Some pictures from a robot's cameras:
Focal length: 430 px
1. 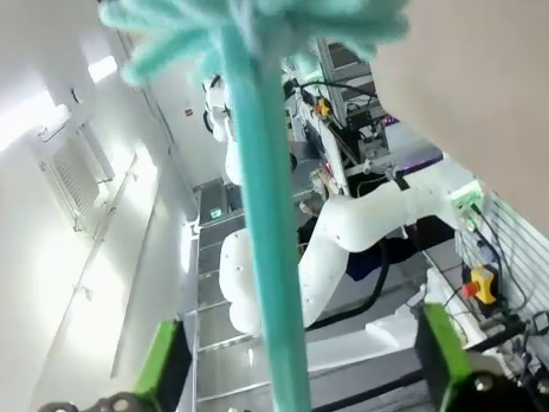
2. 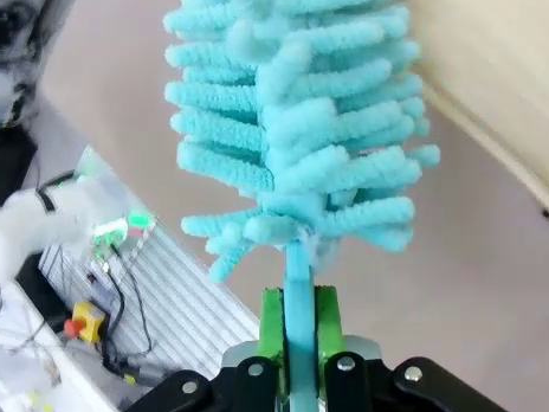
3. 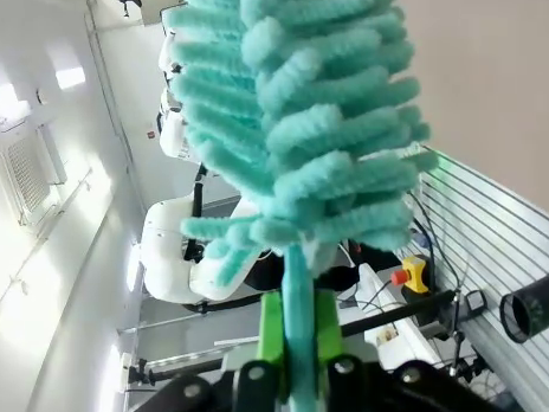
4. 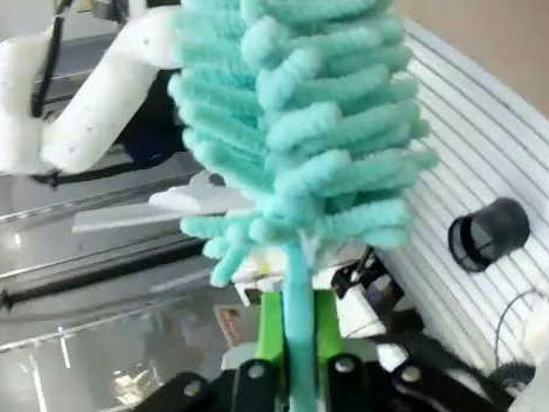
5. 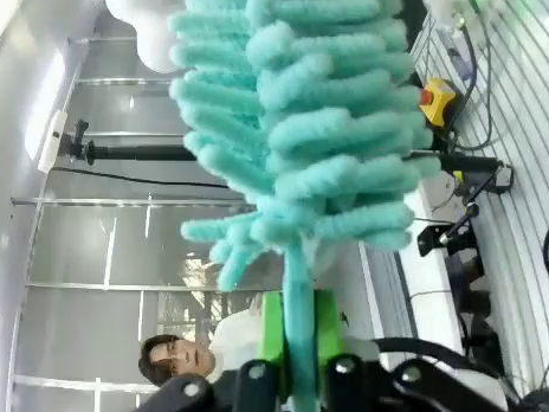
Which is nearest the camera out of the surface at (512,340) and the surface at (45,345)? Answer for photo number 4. The surface at (512,340) is closer to the camera.
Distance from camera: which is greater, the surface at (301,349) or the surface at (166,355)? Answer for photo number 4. The surface at (166,355) is farther.
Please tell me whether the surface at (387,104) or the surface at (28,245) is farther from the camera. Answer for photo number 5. The surface at (28,245), I'd say.
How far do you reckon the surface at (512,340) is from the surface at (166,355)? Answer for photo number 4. Approximately 2.22 meters.
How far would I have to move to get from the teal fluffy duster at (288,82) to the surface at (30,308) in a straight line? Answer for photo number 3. Around 2.78 meters, point to point.
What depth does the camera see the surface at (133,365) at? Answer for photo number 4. Approximately 2.33 meters.
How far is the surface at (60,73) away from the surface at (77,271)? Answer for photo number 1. I get 1.66 meters.
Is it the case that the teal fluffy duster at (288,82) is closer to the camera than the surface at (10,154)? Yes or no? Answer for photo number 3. yes
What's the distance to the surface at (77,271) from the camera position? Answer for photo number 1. Approximately 2.51 meters.
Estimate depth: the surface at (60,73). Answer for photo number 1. The depth is 3.06 meters.
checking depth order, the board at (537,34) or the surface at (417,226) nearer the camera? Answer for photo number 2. Looks like the board at (537,34).
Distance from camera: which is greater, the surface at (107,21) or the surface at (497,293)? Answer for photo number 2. the surface at (107,21)
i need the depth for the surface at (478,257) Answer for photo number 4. The surface at (478,257) sits about 0.53 meters away.
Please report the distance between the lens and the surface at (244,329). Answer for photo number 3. Roughly 3.70 meters from the viewpoint.
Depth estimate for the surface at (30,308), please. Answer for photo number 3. 2.33 meters from the camera.
